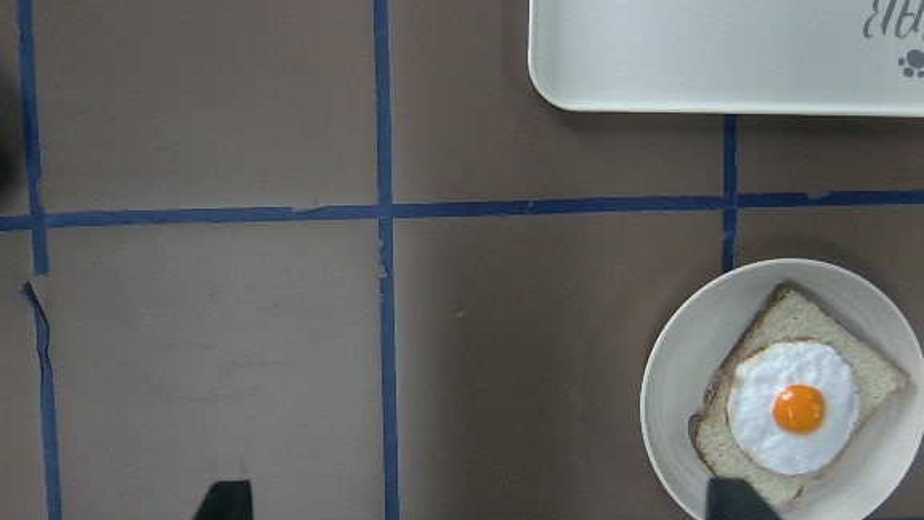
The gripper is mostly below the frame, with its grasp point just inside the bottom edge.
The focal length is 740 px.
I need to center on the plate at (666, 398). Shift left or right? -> right
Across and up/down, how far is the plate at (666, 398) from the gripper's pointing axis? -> right 160mm; down 99mm
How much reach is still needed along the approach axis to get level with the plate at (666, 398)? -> 352mm
